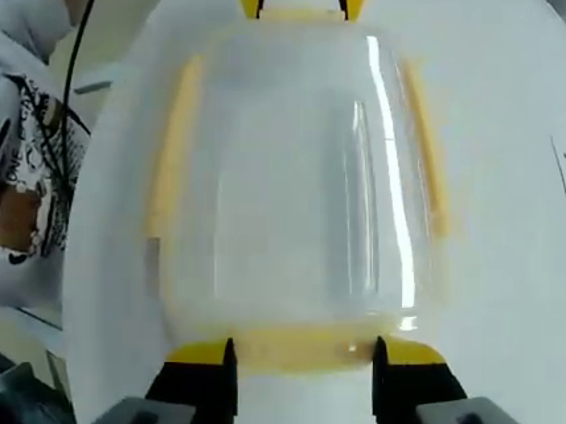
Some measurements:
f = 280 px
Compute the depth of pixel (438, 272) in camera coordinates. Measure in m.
0.20
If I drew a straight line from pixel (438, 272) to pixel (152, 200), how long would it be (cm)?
24
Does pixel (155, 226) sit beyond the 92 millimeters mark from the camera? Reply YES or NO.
YES
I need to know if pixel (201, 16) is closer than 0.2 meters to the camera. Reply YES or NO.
NO
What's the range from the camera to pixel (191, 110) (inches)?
9
